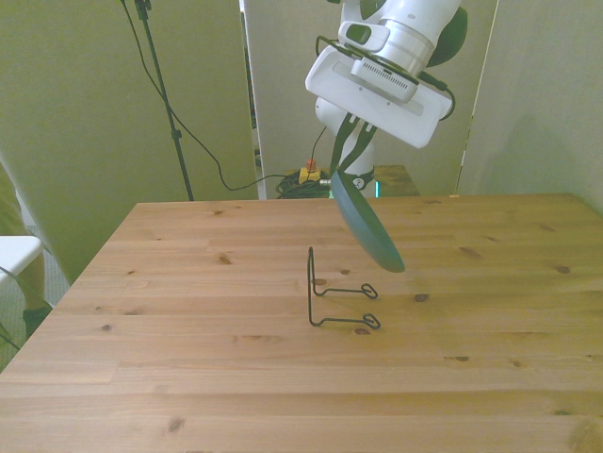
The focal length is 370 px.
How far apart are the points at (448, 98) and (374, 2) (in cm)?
17.2
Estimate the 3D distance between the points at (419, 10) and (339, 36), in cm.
10.4
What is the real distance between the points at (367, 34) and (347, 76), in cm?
5.9
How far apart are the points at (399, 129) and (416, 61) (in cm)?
9.0
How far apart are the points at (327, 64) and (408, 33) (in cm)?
11.3
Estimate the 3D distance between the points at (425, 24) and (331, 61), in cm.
12.9
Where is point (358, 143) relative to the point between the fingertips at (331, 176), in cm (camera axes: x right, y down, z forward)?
3.8, -4.4, -2.9
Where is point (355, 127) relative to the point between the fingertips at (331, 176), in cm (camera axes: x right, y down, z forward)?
3.3, -6.6, -3.5
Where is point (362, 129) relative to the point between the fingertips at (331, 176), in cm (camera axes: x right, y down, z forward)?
4.3, -6.3, -3.5
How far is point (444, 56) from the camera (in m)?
0.583
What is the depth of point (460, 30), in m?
0.563
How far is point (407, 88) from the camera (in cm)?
51.1
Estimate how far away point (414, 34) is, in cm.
47.0
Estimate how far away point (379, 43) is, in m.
0.483
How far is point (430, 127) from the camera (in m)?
0.519
